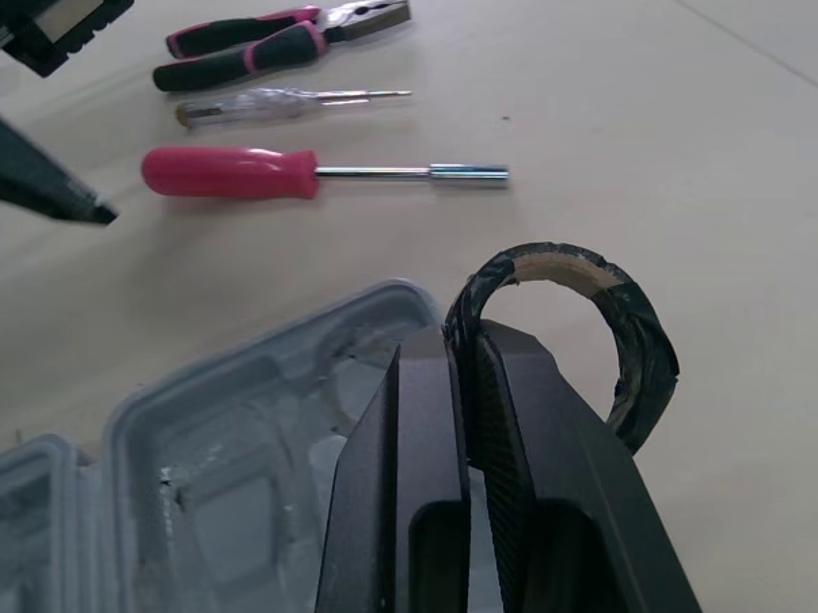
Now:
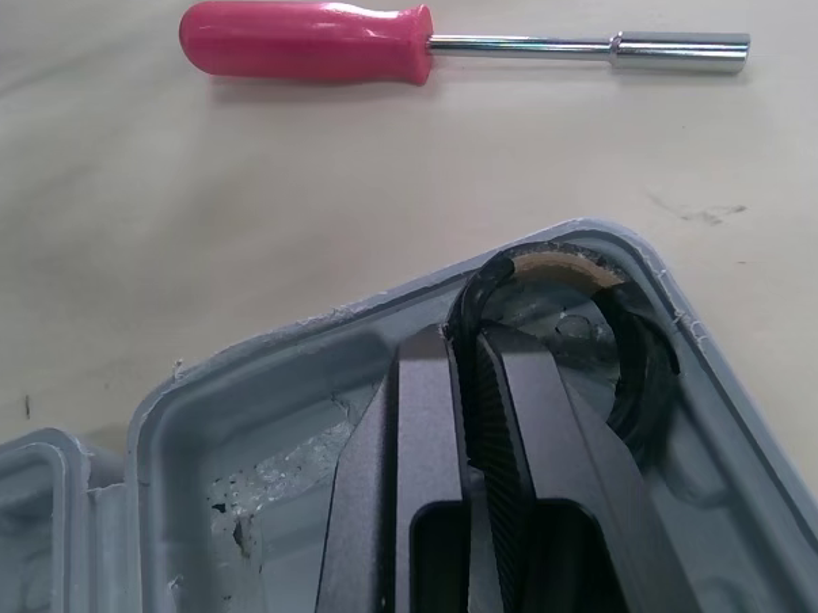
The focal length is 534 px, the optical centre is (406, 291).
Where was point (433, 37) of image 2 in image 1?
[317, 169]
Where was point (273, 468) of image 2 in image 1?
[202, 454]
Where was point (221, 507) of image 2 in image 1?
[167, 483]
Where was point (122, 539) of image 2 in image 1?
[100, 497]
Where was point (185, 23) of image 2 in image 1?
[146, 163]
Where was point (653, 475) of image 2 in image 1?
hidden
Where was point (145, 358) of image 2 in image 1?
[112, 394]
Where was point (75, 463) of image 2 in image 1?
[67, 453]
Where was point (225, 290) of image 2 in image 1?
[172, 343]
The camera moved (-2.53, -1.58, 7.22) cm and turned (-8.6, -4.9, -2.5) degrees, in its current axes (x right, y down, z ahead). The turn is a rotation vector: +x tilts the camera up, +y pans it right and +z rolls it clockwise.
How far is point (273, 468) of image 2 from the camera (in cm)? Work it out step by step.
Same point in image 1: (202, 454)
Lens distortion: small
Corrected for the turn = (202, 454) rotated by (8.6, 4.9, 2.5) degrees = (254, 359)
Disparity in y = 359 - 468 = -109 px
Pixels from centre = 359 - 291 = 68 px
Depth = (focal length * move down - pixels from centre * move ahead) / disparity = (534 * (-1.58) - 68 * 7.22) / (-109) = (-843.72 - 490.96) / (-109) = -1334.68 / (-109) = 12.2 cm
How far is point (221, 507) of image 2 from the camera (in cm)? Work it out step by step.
Same point in image 1: (167, 483)
Lens distortion: small
Corrected for the turn = (167, 483) rotated by (8.6, 4.9, 2.5) degrees = (222, 383)
Disparity in y = 383 - 507 = -124 px
Pixels from centre = 383 - 291 = 92 px
Depth = (focal length * move down - pixels from centre * move ahead) / disparity = (534 * (-1.58) - 92 * 7.22) / (-124) = (-843.72 - 664.24) / (-124) = -1507.96 / (-124) = 12.2 cm
